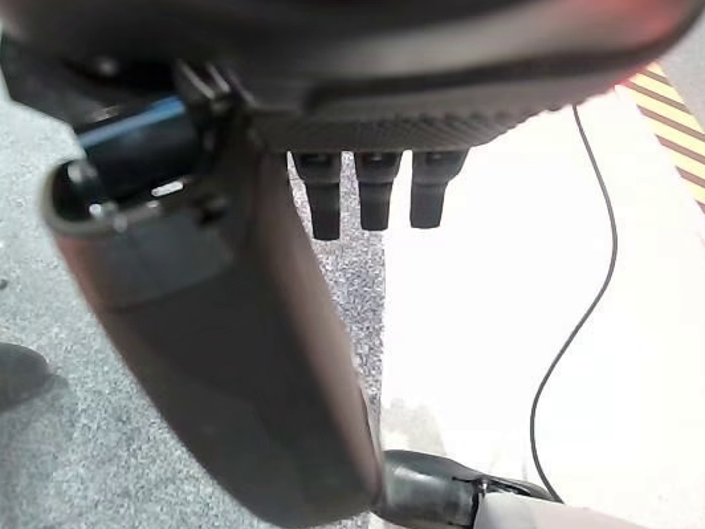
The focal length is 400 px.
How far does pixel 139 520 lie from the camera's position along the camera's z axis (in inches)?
15.81

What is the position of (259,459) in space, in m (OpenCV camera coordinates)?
(-0.017, 0.035, 0.072)

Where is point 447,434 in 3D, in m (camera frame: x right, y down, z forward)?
(0.120, 0.216, 0.517)

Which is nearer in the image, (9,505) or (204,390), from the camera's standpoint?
(204,390)

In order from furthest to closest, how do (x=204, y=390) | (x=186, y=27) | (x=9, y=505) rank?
(x=9, y=505), (x=204, y=390), (x=186, y=27)

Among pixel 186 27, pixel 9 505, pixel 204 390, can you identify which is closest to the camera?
pixel 186 27

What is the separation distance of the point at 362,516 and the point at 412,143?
0.48 m

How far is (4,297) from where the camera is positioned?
485 mm

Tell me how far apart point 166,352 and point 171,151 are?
0.090ft

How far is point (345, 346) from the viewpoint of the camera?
8.9 cm

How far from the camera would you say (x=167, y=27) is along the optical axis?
0.04 metres

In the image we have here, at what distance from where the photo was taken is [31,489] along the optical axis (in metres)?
0.41

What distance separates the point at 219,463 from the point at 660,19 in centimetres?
8.9

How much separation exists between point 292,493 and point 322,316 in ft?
0.13

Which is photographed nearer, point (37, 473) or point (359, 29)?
point (359, 29)

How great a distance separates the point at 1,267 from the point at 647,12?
26.20 inches

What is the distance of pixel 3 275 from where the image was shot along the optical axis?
0.49 metres

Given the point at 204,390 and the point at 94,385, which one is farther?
the point at 94,385

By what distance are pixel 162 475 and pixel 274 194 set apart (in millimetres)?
473

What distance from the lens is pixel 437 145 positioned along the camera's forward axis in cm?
7.0

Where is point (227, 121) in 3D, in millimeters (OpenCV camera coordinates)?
(-16, -18, 51)

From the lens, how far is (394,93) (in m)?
0.05

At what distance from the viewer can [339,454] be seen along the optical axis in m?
0.08
